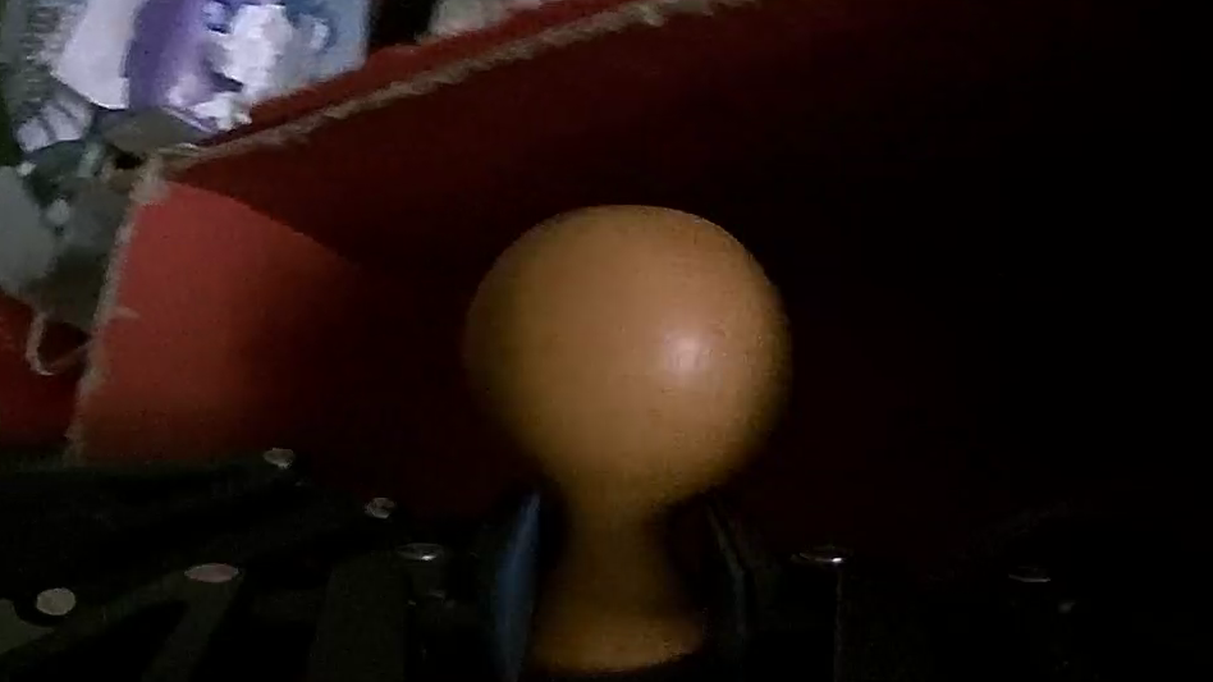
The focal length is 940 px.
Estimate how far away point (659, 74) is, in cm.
15.3
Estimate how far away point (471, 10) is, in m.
0.42
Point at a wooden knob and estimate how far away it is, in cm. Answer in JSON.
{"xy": [623, 343], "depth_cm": 11.2}
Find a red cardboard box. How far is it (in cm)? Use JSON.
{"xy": [1015, 170], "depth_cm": 15.6}
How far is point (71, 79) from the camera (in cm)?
51.4
